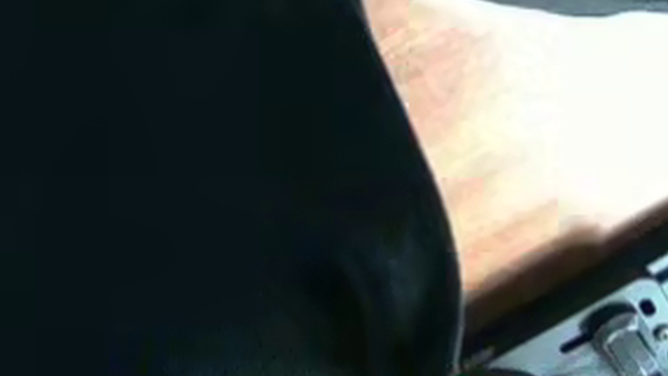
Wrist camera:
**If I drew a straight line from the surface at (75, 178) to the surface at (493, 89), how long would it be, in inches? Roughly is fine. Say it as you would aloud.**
six inches

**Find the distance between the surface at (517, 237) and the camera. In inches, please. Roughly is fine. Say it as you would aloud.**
thirteen inches

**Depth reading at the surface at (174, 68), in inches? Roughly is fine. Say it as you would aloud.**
ten inches

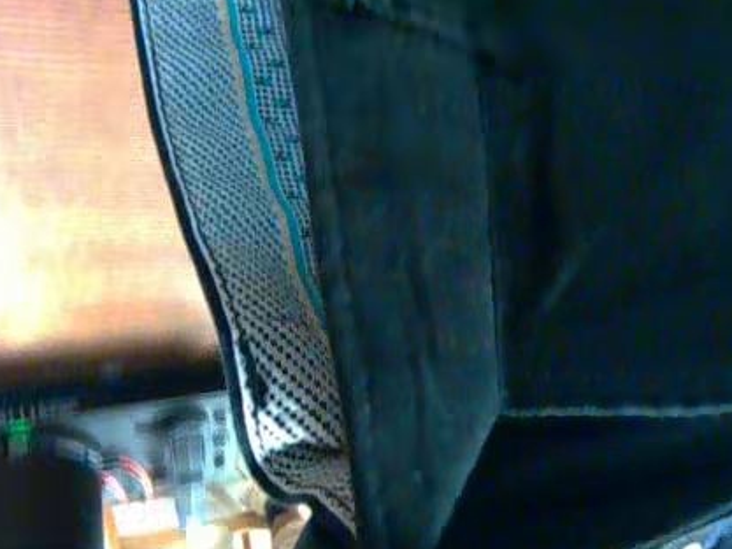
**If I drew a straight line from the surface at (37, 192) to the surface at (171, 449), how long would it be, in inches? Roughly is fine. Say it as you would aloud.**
six inches

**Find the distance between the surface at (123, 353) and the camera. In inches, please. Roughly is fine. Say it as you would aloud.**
eleven inches

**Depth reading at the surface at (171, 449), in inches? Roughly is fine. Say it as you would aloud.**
twelve inches

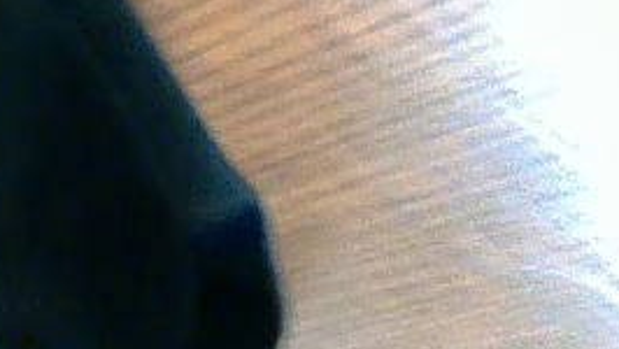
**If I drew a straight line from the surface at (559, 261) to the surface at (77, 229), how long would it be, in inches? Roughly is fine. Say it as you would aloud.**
two inches

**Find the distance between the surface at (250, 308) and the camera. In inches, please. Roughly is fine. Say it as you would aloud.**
four inches

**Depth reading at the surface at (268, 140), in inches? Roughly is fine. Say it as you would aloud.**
three inches

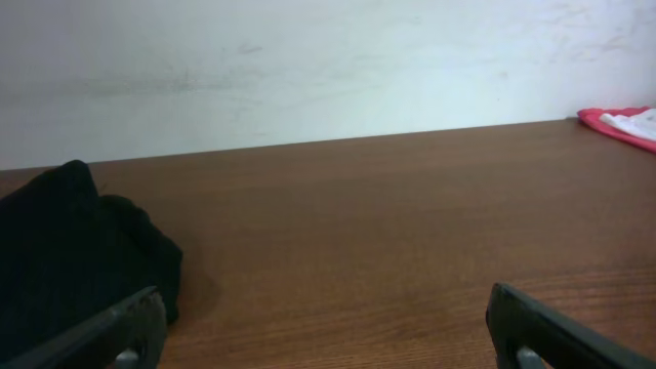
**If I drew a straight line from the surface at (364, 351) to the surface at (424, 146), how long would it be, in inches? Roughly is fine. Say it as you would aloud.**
seventeen inches

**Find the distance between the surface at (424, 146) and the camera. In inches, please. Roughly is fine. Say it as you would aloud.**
twenty-four inches

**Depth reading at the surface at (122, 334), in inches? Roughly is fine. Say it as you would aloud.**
three inches

